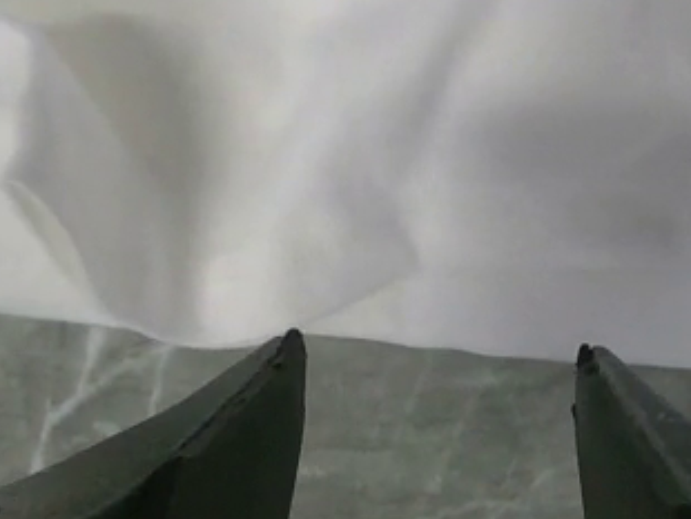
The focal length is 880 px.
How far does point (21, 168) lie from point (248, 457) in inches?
5.70

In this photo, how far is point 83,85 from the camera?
8.76 inches

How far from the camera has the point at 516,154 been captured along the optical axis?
0.203 metres

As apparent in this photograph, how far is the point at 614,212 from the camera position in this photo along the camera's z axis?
203 millimetres

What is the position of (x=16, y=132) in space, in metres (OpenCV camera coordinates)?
(-0.081, -0.032, 0.231)

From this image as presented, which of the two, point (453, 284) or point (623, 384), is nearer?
point (623, 384)

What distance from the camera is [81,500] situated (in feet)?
0.277

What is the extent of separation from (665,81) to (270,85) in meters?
0.092

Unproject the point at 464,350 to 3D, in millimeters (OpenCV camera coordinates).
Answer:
(32, 24, 229)

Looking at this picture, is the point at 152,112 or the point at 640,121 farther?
the point at 152,112

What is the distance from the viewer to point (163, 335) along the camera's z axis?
0.793ft

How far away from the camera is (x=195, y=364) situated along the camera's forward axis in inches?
9.74

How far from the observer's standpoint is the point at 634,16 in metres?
0.184

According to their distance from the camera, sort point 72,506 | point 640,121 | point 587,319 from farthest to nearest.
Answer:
point 587,319 > point 640,121 > point 72,506

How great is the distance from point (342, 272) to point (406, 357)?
0.029m

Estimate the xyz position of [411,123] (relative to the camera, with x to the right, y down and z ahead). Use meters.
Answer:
(0.016, -0.032, 0.206)

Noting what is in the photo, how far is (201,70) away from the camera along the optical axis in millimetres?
213

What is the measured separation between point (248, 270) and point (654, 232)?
10.3 centimetres

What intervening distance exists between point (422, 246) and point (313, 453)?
7.3 centimetres

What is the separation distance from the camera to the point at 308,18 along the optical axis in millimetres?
202

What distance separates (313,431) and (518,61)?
118 millimetres

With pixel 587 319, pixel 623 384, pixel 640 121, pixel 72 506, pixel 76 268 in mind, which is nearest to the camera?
pixel 72 506

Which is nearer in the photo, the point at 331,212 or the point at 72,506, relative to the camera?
the point at 72,506
